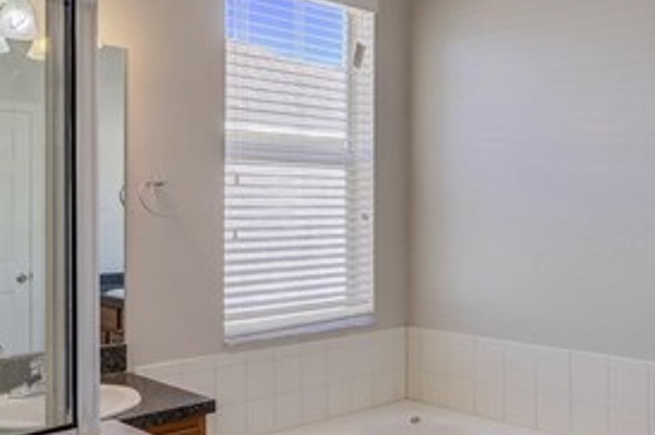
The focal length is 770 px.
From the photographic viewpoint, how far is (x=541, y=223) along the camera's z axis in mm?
3290

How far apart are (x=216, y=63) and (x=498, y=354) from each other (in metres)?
1.69

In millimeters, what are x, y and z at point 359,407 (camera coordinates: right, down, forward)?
(142, 863, 3438)

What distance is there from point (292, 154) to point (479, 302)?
1054mm

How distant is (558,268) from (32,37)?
2.34 metres

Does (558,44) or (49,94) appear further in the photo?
(558,44)

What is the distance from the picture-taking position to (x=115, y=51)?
2.67 metres

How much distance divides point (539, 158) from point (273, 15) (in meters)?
1.23

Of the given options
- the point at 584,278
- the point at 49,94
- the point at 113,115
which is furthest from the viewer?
the point at 584,278

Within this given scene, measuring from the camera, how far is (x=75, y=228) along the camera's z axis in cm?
133

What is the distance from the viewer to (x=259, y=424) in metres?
3.03

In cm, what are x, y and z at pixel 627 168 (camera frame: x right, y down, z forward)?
(112, -17, 306)

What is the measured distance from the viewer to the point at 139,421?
83.9 inches

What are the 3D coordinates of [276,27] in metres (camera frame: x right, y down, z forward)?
(-0.22, -0.75, 3.24)

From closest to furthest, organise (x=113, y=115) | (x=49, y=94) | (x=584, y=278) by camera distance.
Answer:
(x=49, y=94), (x=113, y=115), (x=584, y=278)

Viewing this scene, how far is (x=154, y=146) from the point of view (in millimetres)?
2770

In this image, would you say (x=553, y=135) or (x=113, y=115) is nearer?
(x=113, y=115)

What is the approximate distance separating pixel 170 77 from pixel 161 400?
3.90 feet

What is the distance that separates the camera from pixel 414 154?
375 centimetres

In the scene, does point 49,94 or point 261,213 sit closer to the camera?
point 49,94

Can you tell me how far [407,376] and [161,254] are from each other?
1477 mm

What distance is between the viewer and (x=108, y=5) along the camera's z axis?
268 centimetres

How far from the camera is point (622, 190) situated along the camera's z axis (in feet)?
10.1
